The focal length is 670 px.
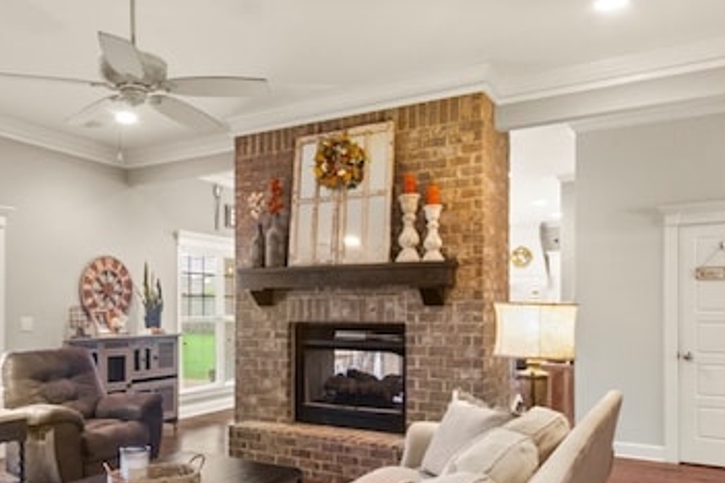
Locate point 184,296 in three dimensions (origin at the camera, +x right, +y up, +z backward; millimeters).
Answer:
(-2048, -630, -7495)

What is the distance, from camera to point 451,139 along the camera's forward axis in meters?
4.71

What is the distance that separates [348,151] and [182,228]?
3.17 m

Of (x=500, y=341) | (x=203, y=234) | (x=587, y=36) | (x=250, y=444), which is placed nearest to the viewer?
(x=500, y=341)

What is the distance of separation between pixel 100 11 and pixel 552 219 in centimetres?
888

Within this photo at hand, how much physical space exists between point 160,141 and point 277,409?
108 inches

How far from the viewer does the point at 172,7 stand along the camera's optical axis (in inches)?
136

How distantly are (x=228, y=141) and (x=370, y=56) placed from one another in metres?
2.01

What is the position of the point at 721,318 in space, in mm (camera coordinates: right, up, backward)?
(2703, -609, -5621)

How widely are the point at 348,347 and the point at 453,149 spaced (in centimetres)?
163

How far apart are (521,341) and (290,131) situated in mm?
2644

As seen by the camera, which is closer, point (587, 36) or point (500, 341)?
point (500, 341)

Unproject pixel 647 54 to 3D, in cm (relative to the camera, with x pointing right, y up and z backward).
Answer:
(168, 111, -442)

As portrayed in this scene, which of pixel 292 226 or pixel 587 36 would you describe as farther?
pixel 292 226

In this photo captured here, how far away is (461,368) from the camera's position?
4582 millimetres

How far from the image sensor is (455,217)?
467cm

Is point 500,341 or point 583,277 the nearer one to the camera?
point 500,341

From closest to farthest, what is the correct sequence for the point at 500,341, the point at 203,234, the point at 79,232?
the point at 500,341
the point at 79,232
the point at 203,234

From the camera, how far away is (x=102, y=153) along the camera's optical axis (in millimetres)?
6168

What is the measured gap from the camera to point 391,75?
4.68 m

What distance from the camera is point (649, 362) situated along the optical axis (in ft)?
19.1

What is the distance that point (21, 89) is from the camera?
4.58 metres

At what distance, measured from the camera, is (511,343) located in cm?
344
